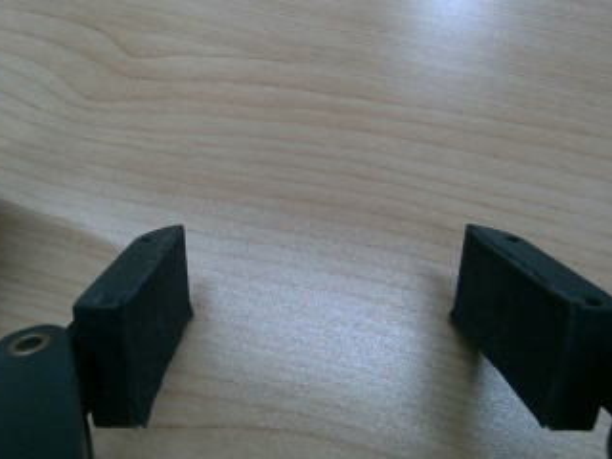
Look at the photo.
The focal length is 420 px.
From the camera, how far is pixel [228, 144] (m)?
0.133 m.
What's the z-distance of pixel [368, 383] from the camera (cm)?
9.8 cm.
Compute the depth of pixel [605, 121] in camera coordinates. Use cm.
14.2 cm.
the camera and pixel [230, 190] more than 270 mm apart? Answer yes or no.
No.
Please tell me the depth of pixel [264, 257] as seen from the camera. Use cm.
11.4 cm.
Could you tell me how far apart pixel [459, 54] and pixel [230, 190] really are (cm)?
10.2 cm.
